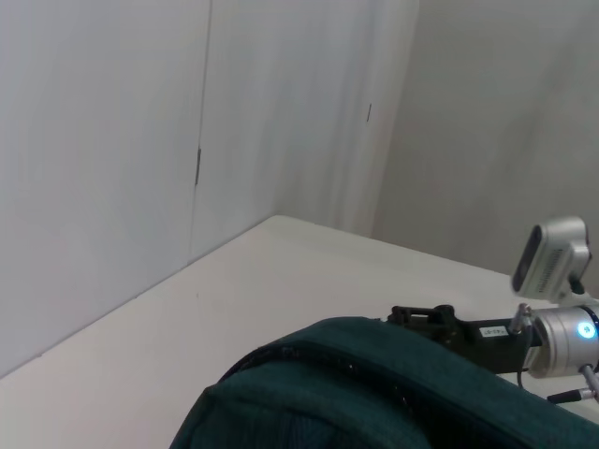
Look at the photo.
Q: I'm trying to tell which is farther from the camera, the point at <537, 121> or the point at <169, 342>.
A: the point at <537, 121>
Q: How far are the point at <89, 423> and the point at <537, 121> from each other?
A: roughly 122.9 cm
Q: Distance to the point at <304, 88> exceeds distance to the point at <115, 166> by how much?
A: roughly 33.9 cm
